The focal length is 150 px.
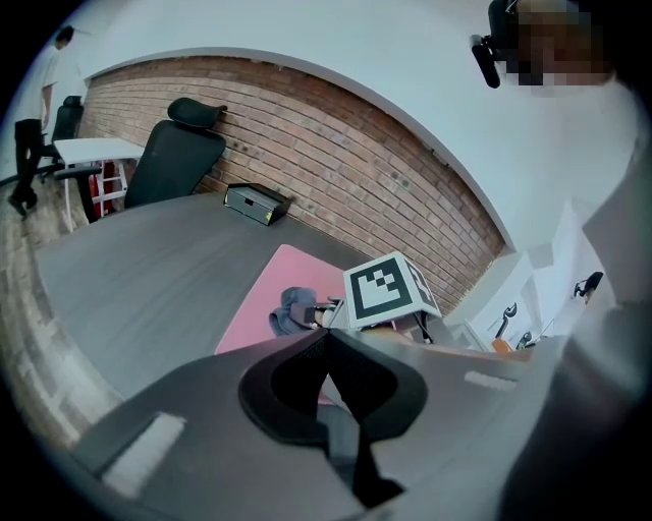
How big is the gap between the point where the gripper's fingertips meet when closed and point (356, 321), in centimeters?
3.0

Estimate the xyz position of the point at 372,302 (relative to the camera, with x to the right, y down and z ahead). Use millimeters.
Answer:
(41, 43, 136)

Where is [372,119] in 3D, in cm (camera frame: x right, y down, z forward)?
(21.1, -65.8, 57.5)

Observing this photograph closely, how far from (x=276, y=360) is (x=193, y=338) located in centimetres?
18.4

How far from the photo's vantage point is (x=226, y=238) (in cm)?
35.2

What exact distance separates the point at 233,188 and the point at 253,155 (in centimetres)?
29.1

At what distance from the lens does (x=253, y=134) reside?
0.601 m

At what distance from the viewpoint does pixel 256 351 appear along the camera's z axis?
0.221 ft

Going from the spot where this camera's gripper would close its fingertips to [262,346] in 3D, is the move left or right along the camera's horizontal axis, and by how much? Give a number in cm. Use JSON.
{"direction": "left", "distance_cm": 4.4}

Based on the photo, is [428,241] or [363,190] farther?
[428,241]

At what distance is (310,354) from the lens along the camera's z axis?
0.080 m

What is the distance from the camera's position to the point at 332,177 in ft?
2.298

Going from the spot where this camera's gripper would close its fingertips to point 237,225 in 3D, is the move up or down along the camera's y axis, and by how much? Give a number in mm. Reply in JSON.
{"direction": "up", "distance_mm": 151}

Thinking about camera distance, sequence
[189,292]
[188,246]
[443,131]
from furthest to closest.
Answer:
1. [443,131]
2. [188,246]
3. [189,292]

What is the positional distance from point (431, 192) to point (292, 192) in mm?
745

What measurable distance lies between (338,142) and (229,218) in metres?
0.587

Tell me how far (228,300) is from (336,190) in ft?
2.217

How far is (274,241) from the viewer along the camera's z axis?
1.542 feet

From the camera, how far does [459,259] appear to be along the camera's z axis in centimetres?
89.4

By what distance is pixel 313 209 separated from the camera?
30.05 inches

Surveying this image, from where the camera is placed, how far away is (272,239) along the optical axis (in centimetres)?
47.5

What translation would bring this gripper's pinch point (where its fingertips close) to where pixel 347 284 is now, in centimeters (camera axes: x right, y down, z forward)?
(1.3, -2.4, 5.1)

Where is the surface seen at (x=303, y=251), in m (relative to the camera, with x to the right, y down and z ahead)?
(-0.084, -0.016, 0.513)

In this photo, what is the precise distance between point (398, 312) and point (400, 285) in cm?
2.5

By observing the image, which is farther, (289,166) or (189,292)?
(289,166)

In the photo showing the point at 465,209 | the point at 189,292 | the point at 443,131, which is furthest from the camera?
the point at 465,209
